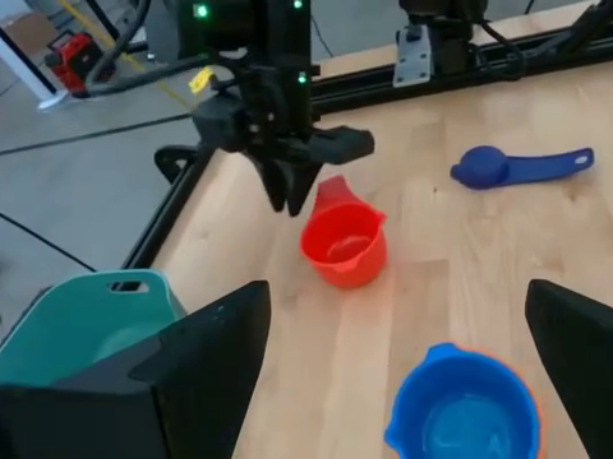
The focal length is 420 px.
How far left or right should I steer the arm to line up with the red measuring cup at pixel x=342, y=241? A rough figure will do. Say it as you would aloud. left three centimetres
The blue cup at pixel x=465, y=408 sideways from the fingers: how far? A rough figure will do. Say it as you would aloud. right five centimetres
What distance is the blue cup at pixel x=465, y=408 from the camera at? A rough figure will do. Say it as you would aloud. twenty-seven centimetres
